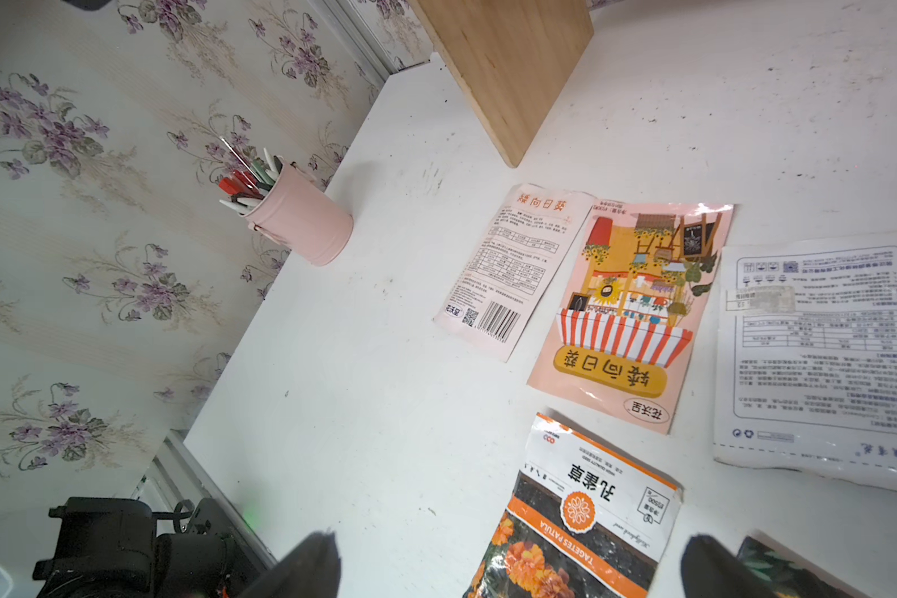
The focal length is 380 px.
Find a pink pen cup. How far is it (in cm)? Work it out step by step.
Location: (299, 218)
Opposite edges: (282, 244), (324, 194)
Span in pixels = √((324 − 282)² + (244 − 194)²) = 65 px
Physical span ≈ 8.6 cm
Depth = focal length × physical span ÷ span in pixels = 380 × 8.6 ÷ 65 = 50.3 cm
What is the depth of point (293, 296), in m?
0.585
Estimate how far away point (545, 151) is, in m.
0.429
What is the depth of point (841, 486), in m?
0.204
